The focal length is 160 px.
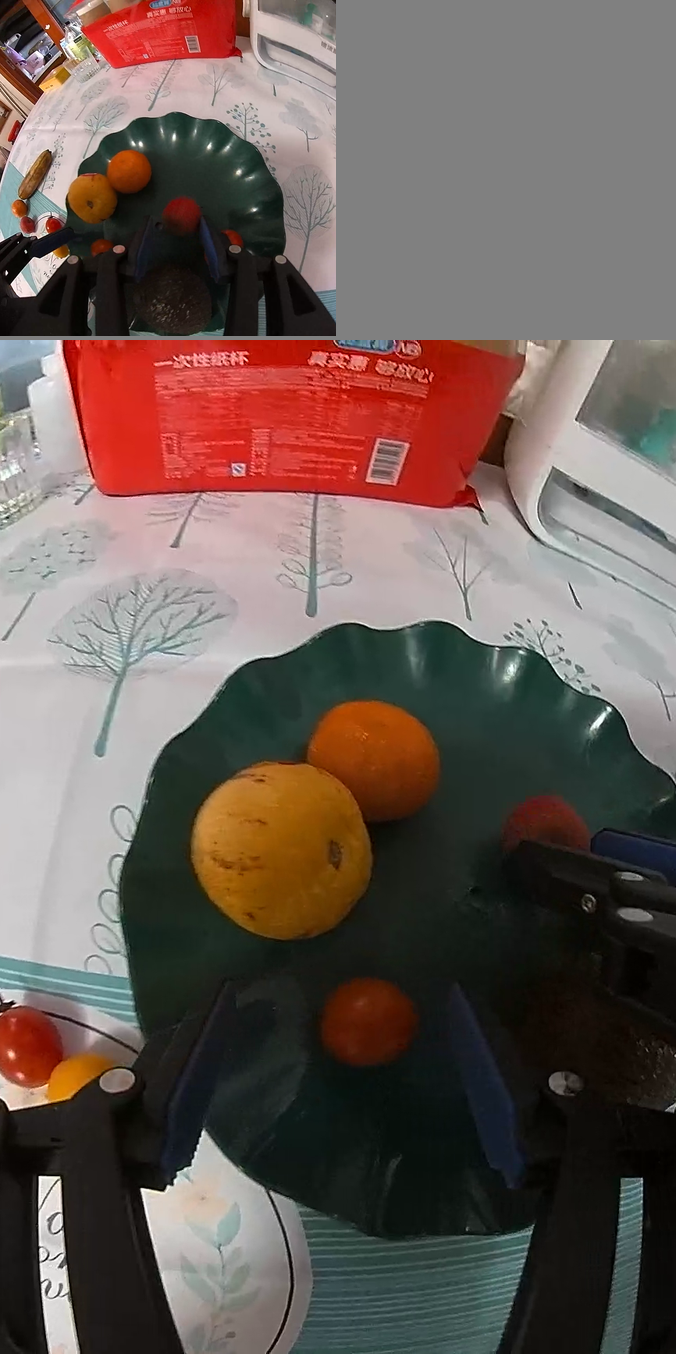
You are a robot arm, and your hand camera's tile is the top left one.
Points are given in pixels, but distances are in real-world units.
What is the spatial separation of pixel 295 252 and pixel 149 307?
15.0cm

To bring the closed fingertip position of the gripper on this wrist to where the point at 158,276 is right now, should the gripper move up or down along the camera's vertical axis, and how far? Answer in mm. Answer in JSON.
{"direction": "down", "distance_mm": 35}

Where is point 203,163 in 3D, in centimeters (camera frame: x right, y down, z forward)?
(3.7, -0.4, 15.8)

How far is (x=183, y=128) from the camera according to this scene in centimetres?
16.8

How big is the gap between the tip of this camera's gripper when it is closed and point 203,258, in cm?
4.7

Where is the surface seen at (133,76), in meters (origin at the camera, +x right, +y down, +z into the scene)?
(-0.073, -0.188, 0.278)

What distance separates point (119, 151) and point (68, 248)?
0.501 feet

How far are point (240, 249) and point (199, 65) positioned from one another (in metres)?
0.289

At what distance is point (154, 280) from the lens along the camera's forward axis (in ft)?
0.310

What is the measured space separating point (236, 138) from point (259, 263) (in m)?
0.117

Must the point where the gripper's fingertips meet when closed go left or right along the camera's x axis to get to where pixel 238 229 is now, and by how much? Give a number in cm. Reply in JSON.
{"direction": "right", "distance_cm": 5.6}

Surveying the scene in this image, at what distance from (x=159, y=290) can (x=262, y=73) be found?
327 millimetres

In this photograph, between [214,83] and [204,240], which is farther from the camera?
[214,83]

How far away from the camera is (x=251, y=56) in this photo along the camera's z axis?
0.226 metres

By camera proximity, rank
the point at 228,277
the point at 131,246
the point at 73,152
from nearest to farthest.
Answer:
1. the point at 228,277
2. the point at 131,246
3. the point at 73,152

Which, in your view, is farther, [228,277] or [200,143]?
[200,143]

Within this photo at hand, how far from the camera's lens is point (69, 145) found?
0.251 meters

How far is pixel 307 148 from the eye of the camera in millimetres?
140

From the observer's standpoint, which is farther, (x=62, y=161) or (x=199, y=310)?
(x=62, y=161)

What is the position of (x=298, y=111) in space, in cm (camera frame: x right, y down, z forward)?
(18.6, -8.7, 16.0)

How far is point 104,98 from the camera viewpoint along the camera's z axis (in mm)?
273

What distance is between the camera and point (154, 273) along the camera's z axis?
3.97 inches

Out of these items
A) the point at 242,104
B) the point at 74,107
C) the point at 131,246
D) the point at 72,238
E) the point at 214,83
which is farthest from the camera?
the point at 74,107

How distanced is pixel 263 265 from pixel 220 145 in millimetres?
118

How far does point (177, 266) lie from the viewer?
10.4 cm

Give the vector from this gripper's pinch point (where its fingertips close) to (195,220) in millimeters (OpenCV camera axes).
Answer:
(13, -3, -8)

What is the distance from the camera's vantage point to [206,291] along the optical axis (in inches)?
3.42
